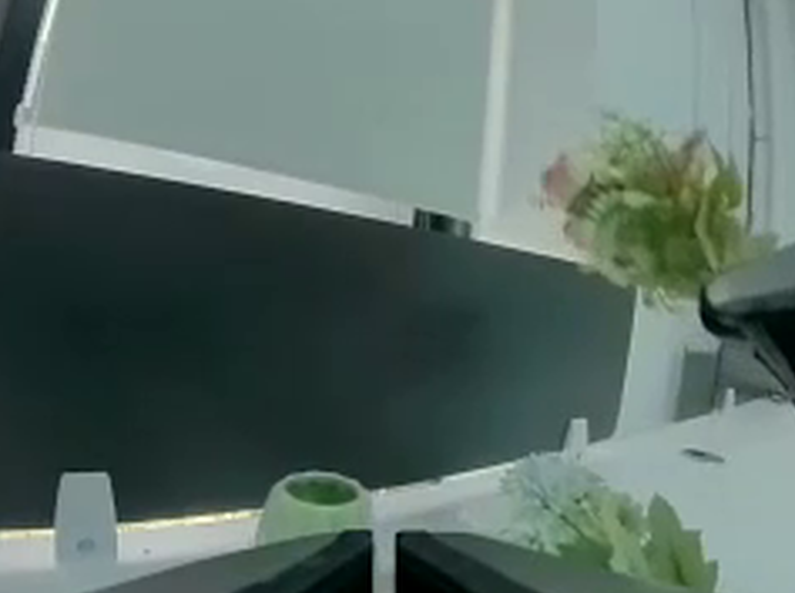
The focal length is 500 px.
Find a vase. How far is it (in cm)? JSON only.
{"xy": [306, 507], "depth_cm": 16.5}
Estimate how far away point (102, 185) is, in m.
0.28
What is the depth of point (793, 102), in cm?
144.8
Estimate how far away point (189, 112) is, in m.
0.56
